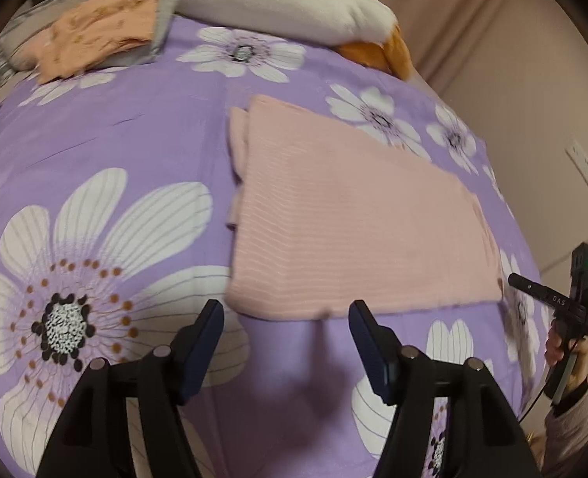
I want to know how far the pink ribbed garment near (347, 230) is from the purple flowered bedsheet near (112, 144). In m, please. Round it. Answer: ~0.24 m
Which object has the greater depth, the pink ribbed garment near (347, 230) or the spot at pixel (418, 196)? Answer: The spot at pixel (418, 196)
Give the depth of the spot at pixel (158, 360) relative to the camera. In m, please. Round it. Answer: ~0.06 m
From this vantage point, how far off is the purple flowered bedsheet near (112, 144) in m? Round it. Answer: ~0.17 m
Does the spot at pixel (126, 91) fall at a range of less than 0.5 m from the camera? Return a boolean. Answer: True
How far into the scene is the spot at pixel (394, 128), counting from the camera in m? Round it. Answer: ~0.41 m
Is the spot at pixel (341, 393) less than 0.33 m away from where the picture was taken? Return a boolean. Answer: True
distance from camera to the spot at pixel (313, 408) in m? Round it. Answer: ~0.12 m
